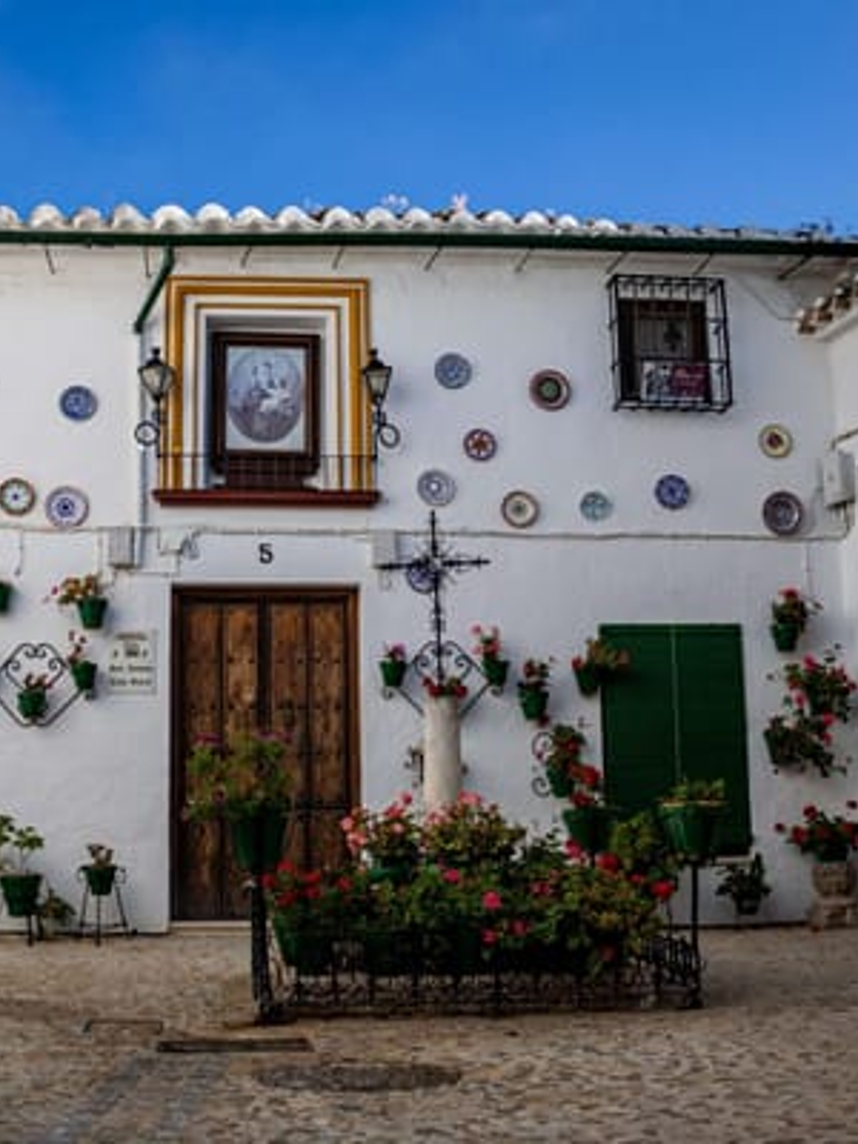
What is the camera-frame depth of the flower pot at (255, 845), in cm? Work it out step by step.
Edges: (261, 807), (261, 875)
Actual size across the line of sight: about 27.6 cm
Size in pixels = 875 - 807 = 68 px
Focal length: about 1500 px
Distance from the camera = focal length * actual size / size in pixels = 1500 * 27.6 / 68 = 608.8 cm
